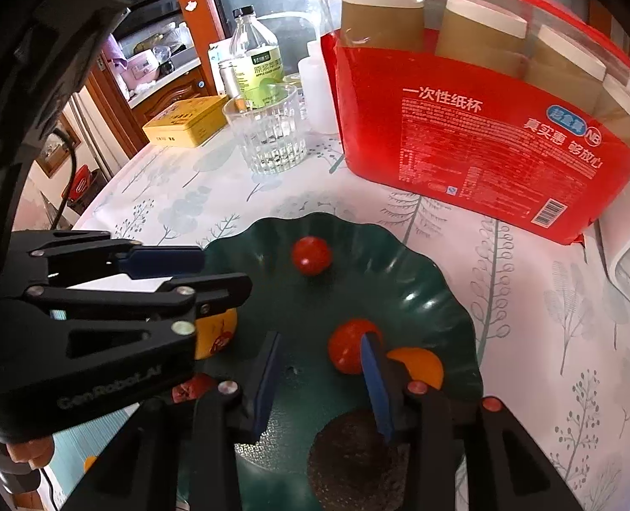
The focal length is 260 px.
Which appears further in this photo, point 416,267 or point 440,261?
point 440,261

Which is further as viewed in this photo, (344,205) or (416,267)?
(344,205)

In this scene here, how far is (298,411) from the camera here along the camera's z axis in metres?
0.146

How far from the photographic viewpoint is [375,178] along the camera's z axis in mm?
248

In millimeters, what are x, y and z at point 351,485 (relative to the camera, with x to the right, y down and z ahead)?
(15, 101, 79)

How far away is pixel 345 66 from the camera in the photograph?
5.86 inches

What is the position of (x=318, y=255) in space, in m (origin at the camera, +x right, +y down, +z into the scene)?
(0.002, 0.000, 0.181)

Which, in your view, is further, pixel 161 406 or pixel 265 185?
pixel 265 185

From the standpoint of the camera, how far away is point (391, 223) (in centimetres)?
22.5

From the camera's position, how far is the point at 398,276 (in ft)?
0.571

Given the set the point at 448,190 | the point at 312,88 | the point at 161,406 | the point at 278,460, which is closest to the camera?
the point at 161,406

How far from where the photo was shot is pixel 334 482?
0.269 feet

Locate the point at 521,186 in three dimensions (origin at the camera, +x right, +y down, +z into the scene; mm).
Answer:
(171, -62, 160)

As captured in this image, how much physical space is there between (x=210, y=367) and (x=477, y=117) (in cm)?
26.4

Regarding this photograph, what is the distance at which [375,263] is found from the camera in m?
0.183

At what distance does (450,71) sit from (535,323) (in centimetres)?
20.2

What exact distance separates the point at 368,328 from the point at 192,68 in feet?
5.094

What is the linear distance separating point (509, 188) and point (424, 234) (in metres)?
0.092

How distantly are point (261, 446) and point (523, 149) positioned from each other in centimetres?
28.1

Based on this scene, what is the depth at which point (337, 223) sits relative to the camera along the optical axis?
0.653 feet

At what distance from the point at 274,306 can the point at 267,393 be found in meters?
0.110

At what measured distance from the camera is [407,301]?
0.167 m

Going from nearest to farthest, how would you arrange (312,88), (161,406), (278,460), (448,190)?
(161,406) → (278,460) → (448,190) → (312,88)
